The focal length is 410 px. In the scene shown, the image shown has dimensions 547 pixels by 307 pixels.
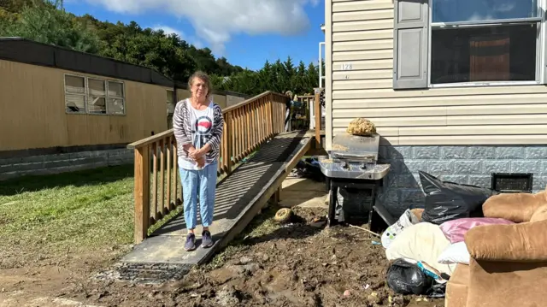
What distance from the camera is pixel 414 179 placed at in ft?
17.2

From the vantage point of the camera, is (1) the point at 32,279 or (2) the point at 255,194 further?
(2) the point at 255,194

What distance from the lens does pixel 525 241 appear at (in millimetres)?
2111

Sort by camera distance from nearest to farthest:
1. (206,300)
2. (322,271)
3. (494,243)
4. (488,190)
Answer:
(494,243)
(206,300)
(322,271)
(488,190)

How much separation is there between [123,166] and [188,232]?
823cm

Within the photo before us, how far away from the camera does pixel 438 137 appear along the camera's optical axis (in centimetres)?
516

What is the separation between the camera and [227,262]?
3586 millimetres

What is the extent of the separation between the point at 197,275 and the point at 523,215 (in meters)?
2.55

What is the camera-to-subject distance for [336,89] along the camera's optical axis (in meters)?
5.40

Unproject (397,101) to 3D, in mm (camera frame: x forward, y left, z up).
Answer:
(5199, -1558, 658)

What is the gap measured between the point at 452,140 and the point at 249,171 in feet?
9.11

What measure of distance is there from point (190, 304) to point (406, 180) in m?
3.43

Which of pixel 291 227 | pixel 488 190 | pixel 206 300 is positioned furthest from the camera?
pixel 291 227

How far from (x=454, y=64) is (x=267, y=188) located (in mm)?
2753

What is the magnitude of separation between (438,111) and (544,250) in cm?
327

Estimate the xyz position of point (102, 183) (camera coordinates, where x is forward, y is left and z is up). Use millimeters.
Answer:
(8031, 3339, -583)

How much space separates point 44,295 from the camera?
2.98 metres

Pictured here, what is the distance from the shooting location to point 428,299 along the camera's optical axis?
284cm

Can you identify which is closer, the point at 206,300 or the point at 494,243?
the point at 494,243

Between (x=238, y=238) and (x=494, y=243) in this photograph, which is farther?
(x=238, y=238)

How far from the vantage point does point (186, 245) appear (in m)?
3.72

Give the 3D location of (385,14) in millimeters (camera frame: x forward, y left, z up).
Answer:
(5152, -1394, 1742)

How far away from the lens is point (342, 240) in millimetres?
4207
